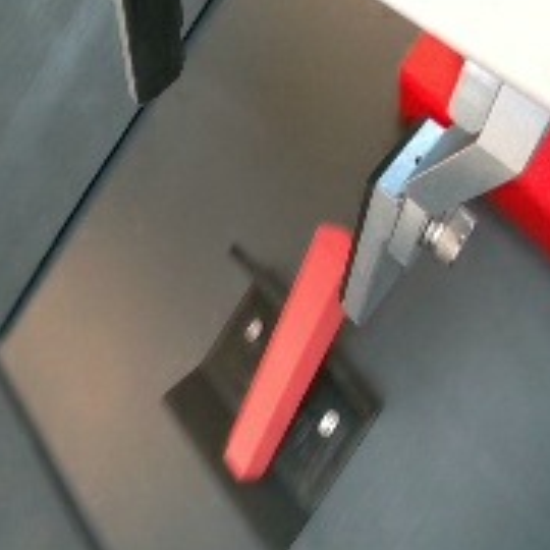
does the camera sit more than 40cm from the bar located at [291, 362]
no

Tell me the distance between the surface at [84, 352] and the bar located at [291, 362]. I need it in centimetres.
roughly 22.4cm

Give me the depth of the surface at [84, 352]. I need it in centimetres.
roughly 41.6cm

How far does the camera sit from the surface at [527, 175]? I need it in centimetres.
roughly 30.1cm

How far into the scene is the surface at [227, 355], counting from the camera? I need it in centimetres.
roughly 37.6cm

